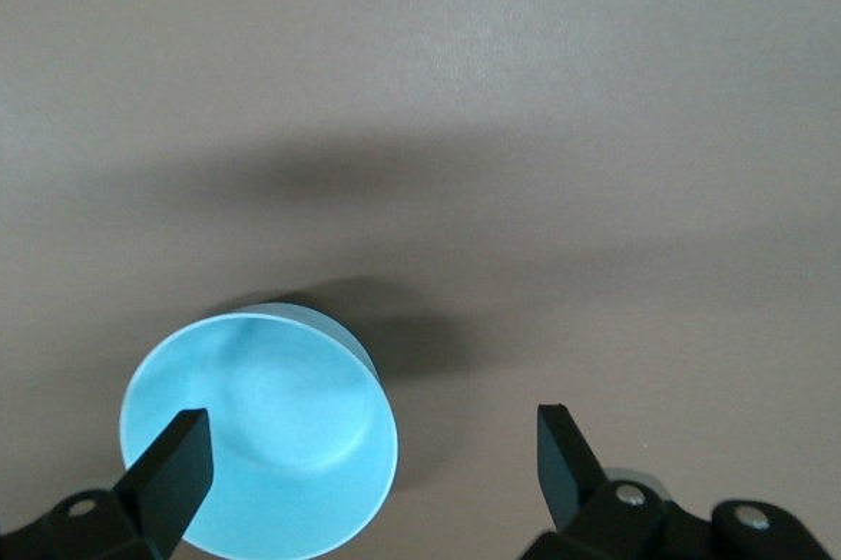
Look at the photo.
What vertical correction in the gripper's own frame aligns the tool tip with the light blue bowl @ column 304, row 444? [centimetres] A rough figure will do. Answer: 7 down
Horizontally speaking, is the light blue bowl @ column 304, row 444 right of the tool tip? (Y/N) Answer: N.
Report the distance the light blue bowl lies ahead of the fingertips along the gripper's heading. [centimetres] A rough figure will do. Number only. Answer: 11
